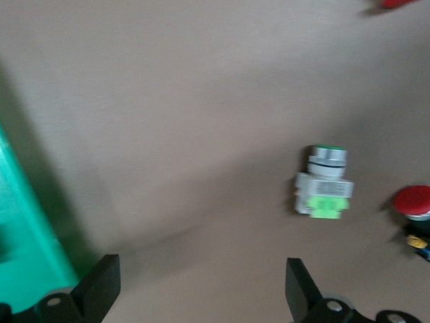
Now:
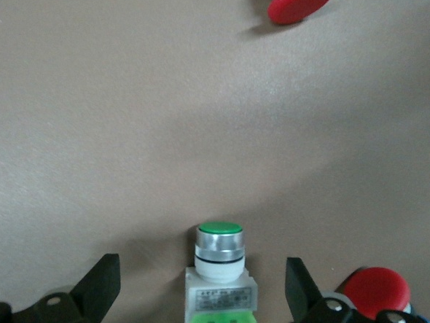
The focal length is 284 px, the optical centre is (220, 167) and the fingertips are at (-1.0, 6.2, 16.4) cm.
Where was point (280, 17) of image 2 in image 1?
[390, 4]
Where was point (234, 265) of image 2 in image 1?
[338, 169]
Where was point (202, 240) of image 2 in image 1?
[318, 152]
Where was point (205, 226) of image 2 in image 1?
[317, 145]
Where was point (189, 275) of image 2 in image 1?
[304, 175]
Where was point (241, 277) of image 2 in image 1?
[341, 177]
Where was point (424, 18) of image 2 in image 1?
out of view
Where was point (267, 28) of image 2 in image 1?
[377, 10]
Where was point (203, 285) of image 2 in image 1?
[318, 179]
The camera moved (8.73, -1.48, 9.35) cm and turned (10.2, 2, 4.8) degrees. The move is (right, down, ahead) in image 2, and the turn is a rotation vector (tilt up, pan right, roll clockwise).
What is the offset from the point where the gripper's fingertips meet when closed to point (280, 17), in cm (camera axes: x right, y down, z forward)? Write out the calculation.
In image 1: (390, 4)
Lens distortion: small
Without the rotation = (390, 4) rotated by (-10.2, -2, -4.8) degrees = (353, 56)
Disparity in x = 353 - 280 = 73 px
Pixels from centre = 353 - 220 = 133 px
Depth = (focal length * move right - pixels from centre * move ahead) / disparity = (284 * 8.73 - 133 * 9.35) / 73 = (2479.32 - 1243.55) / 73 = 1235.77 / 73 = 16.9 cm
Right of the camera = (x - centre x) * depth / focal length = (280 - 220) * 16.9 / 284 = 3.6 cm
Down from the camera = (y - centre y) * depth / focal length = (17 - 167) * 16.9 / 284 = -8.9 cm
From the fingertips = (right, down, depth) - fingertips = (3.6, -8.9, 16.9) - (-1.0, 6.2, 16.4) = (4.6, -15.1, 0.5) cm
Between the fingers? no
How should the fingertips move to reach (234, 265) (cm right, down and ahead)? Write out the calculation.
In image 1: (338, 169)
Lens distortion: small
Without the rotation = (338, 169) rotated by (-10.2, -2, -4.8) degrees = (330, 210)
Disparity in x = 330 - 234 = 96 px
Pixels from centre = 330 - 220 = 110 px
Depth = (focal length * move right - pixels from centre * move ahead) / disparity = (284 * 8.73 - 110 * 9.35) / 96 = (2479.32 - 1028.5) / 96 = 1450.82 / 96 = 15.1 cm
Right of the camera = (x - centre x) * depth / focal length = (234 - 220) * 15.1 / 284 = 0.7 cm
Down from the camera = (y - centre y) * depth / focal length = (265 - 167) * 15.1 / 284 = 5.2 cm
From the fingertips = (right, down, depth) - fingertips = (0.7, 5.2, 15.1) - (-1.0, 6.2, 16.4) = (1.7, -1.0, -1.3) cm
Between the fingers? maybe
